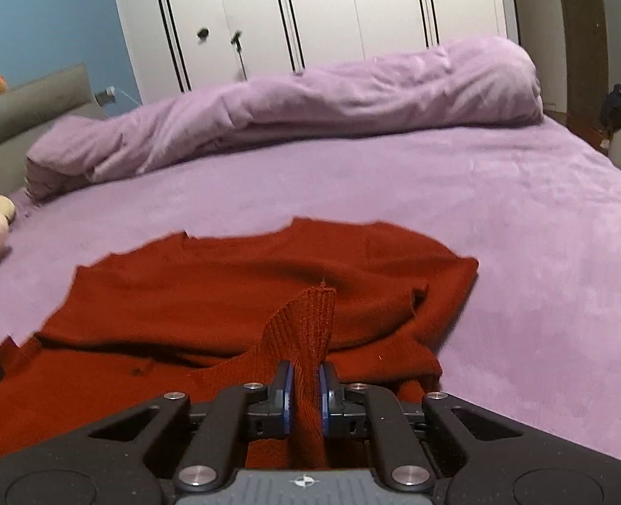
what's the real distance the rumpled purple duvet at (300, 97) to pixel (234, 187)
(Use n/a if it's out of view.) -> About 11.4 inches apart.
